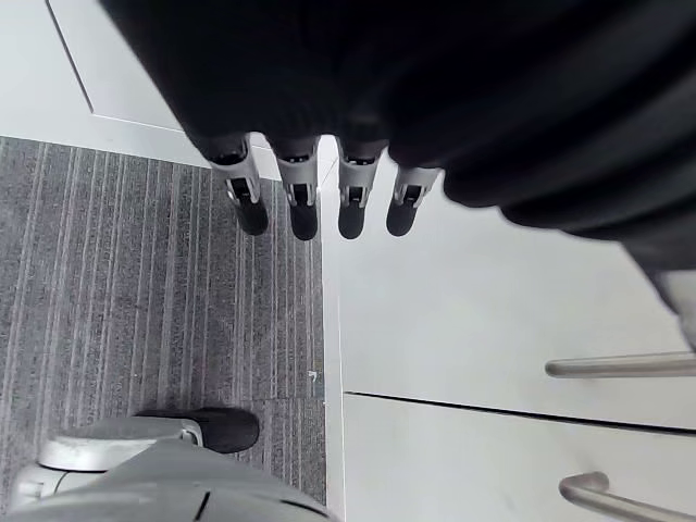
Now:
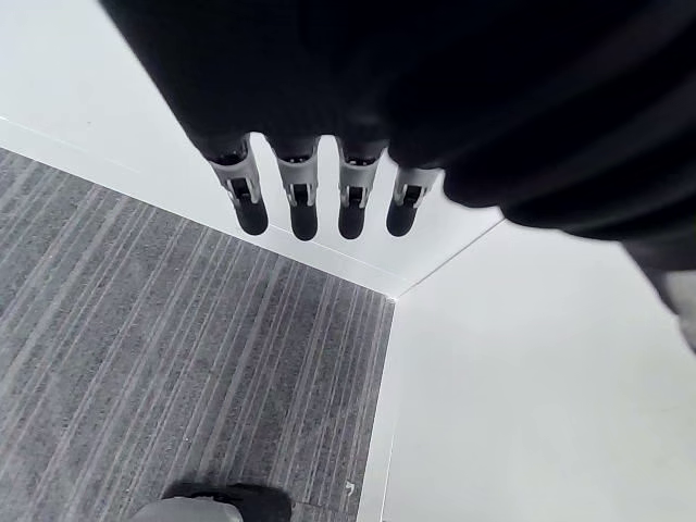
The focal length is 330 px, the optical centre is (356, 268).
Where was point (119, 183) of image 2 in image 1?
out of view
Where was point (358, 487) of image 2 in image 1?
[320, 373]
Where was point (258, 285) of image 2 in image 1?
[159, 203]
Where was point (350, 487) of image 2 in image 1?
[313, 375]
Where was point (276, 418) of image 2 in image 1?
[224, 333]
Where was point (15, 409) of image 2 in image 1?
out of view
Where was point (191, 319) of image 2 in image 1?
[95, 258]
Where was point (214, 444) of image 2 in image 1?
[166, 372]
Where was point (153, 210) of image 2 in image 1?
[2, 141]
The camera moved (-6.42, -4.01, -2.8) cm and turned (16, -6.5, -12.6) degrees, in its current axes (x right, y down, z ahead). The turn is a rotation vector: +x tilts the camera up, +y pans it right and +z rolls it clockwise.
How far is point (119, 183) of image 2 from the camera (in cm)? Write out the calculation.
In image 1: out of view, so can't triangulate
Depth by eye ≈ 64.3 cm
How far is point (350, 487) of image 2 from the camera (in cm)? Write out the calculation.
In image 1: (313, 375)
Lens distortion: small
With the camera's turn undone = (313, 375) rotated by (-16, 6.5, 12.6) degrees = (311, 477)
Disparity in x = 311 - 350 = -39 px
Pixels from centre = 311 - 356 = -45 px
Depth = (focal length × move right - pixels from centre × move ahead) / disparity = (330 × (-6.42) - (-45) × (-2.8)) / (-39) = (-2118.6 - 126) / (-39) = -2244.6 / (-39) = 57.6 cm
